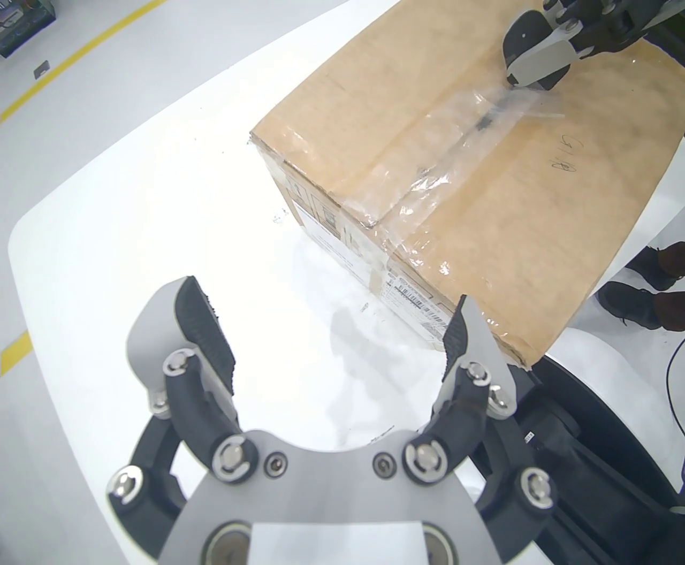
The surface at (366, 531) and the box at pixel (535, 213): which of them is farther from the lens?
the box at pixel (535, 213)

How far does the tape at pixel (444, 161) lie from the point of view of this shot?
16.8 centimeters

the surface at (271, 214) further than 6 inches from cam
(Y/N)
Y

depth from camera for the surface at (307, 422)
30.0 centimeters

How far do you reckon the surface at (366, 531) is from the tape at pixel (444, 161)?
19.1 centimeters

